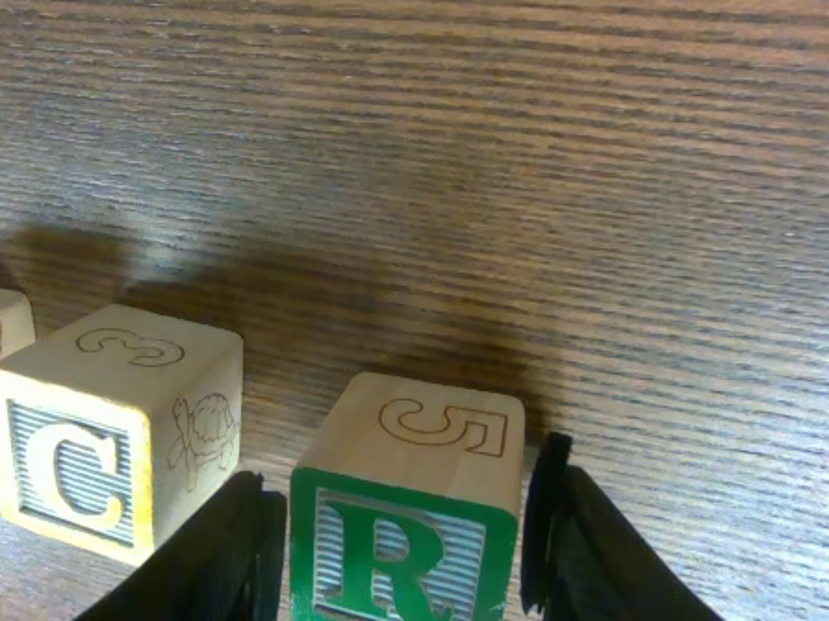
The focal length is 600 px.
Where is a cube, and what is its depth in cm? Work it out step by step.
Location: (408, 469)
Edge pixels: (292, 496), (520, 496)
Apparent size = 520 - 292 = 228 px
Actual size ≈ 3.1 cm
Distance from the camera = focal length × actual size / apparent size = 600 × 3.1 / 228 = 8.2 cm
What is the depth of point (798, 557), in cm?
9.7
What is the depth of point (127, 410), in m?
0.086
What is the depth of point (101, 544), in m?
0.096
